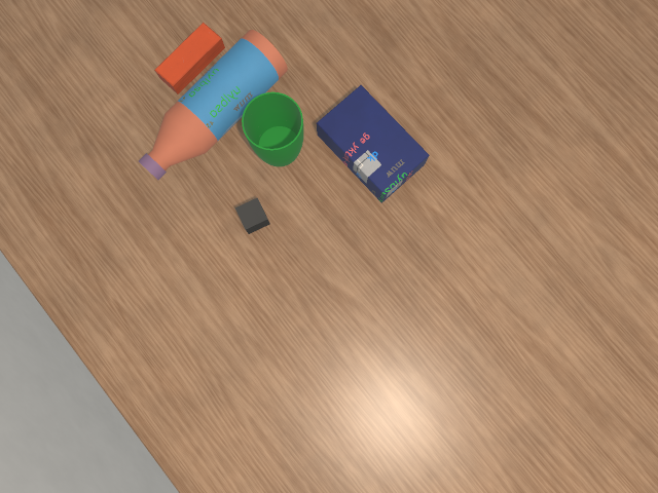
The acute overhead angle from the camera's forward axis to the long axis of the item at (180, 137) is 44°.
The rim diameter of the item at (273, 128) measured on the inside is 2.4 inches.
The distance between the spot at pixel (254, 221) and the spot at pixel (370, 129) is 6.5 inches.
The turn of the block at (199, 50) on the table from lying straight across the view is 48°.
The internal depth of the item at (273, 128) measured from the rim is 3.1 inches.
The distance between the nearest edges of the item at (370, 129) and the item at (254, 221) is 4.1 inches.
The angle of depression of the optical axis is 81°.
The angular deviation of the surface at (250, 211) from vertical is 90°.
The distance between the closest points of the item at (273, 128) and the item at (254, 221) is 1.7 inches.
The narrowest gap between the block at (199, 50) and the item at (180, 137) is 1.0 inches.
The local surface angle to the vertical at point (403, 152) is 90°.
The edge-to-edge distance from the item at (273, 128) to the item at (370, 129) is 0.6 inches.
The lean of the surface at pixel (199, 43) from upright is 90°.
